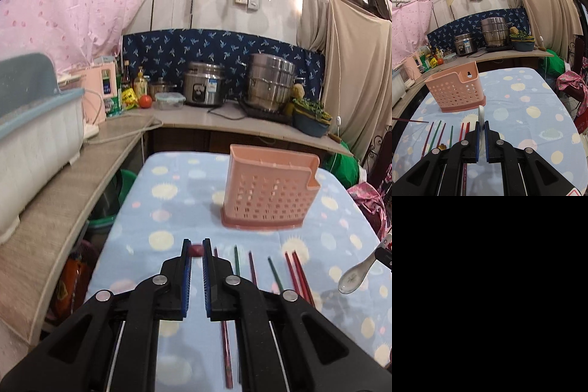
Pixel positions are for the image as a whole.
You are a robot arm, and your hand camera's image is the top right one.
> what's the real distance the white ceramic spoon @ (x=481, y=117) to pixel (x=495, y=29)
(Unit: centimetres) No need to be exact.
It comes to 90 centimetres.
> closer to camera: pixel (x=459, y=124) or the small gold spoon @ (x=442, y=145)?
Looks like the small gold spoon @ (x=442, y=145).
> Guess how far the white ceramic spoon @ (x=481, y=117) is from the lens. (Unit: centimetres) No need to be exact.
11 centimetres.
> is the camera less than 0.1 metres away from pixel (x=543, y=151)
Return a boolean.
false
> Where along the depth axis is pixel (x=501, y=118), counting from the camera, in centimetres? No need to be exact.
27 centimetres from the camera.
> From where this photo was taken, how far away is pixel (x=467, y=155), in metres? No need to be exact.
I'd say 0.06 metres.
